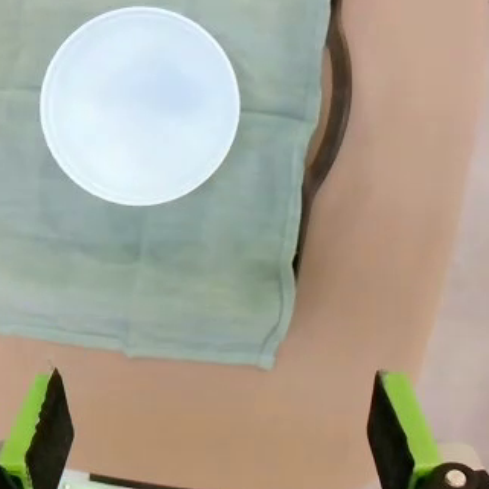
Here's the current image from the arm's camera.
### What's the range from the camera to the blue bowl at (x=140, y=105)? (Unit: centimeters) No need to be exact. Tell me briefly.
Looking through the camera, the blue bowl at (x=140, y=105) is about 31 cm away.

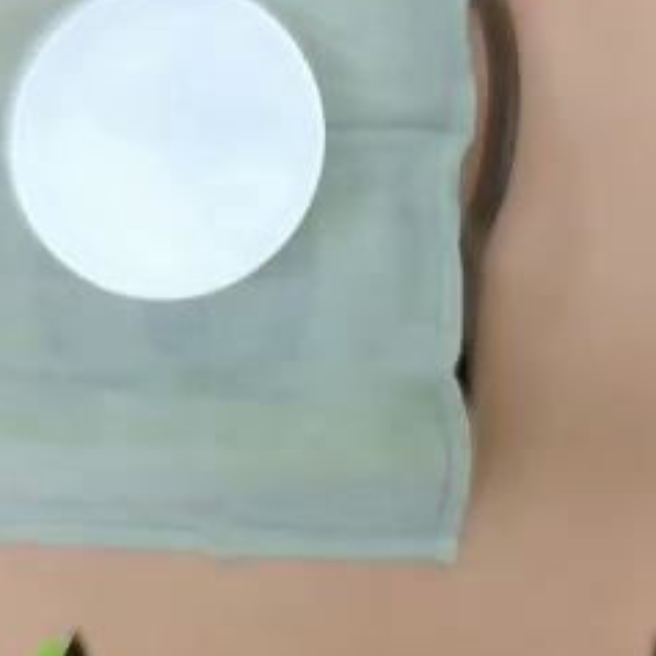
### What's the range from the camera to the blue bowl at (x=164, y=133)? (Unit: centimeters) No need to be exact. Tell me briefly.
Looking through the camera, the blue bowl at (x=164, y=133) is about 34 cm away.

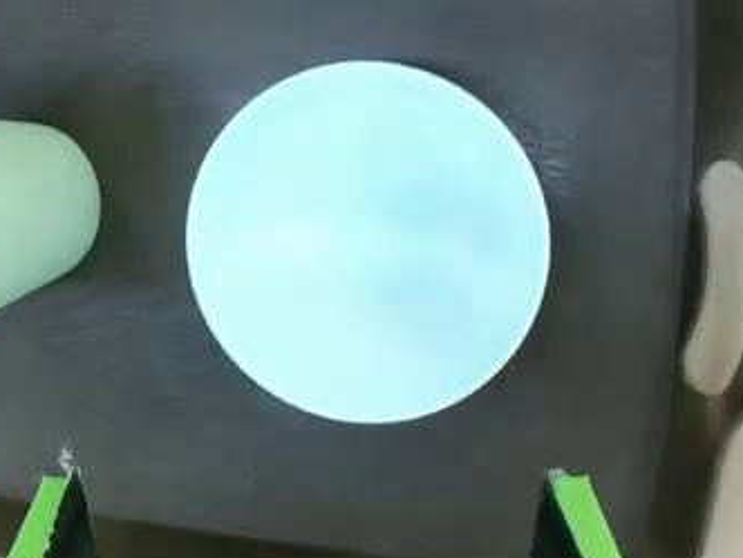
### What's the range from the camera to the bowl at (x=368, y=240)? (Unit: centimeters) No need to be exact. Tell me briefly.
Looking through the camera, the bowl at (x=368, y=240) is about 26 cm away.

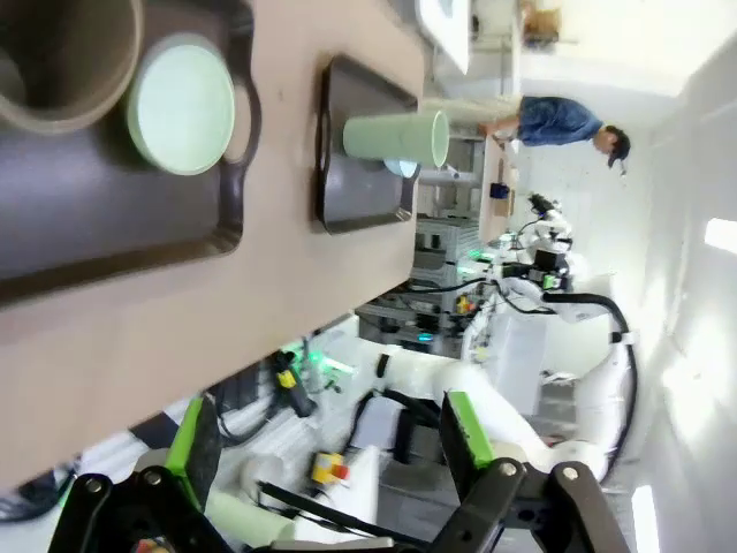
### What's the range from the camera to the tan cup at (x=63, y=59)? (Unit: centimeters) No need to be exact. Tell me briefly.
Looking through the camera, the tan cup at (x=63, y=59) is about 19 cm away.

